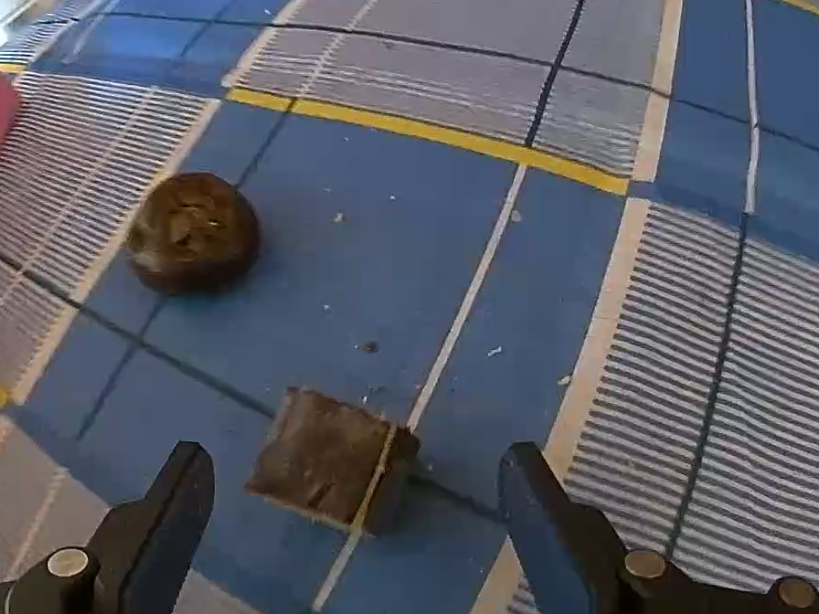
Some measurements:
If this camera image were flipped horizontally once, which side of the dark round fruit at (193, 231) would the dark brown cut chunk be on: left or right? left
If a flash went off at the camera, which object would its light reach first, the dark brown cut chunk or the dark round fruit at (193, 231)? the dark brown cut chunk
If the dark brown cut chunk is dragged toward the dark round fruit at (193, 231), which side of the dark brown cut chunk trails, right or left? right
